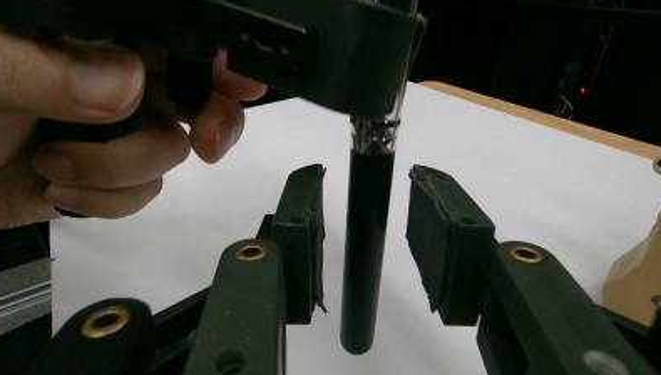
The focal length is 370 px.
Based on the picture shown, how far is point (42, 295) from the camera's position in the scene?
1.17 metres

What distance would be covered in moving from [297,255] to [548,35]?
154.0 cm

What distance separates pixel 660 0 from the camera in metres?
1.26

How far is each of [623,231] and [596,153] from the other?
5.57 inches

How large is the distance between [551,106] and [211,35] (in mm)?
1927

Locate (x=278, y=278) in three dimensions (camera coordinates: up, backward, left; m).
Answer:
(-0.016, -0.064, 0.009)

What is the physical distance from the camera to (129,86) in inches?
3.52

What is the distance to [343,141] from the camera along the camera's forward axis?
403 mm

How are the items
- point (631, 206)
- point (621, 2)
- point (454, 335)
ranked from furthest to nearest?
point (621, 2) → point (631, 206) → point (454, 335)

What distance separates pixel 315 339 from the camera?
194 millimetres

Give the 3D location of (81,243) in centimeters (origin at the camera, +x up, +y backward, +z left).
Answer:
(-4.1, -26.6, 18.1)

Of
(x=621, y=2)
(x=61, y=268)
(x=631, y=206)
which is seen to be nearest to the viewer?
(x=61, y=268)

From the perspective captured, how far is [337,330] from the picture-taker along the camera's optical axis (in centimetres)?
19.9

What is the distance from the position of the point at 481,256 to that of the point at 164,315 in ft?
0.20

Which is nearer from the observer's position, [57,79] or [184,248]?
[57,79]

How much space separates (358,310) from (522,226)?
217 mm

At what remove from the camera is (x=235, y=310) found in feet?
0.18

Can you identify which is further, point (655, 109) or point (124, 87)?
point (655, 109)

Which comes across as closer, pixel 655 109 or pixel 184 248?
pixel 184 248

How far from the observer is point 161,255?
253mm

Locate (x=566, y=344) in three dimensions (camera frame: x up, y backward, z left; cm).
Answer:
(-2.1, -4.8, -3.2)

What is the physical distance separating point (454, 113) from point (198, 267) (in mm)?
368

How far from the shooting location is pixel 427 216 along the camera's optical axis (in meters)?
0.09
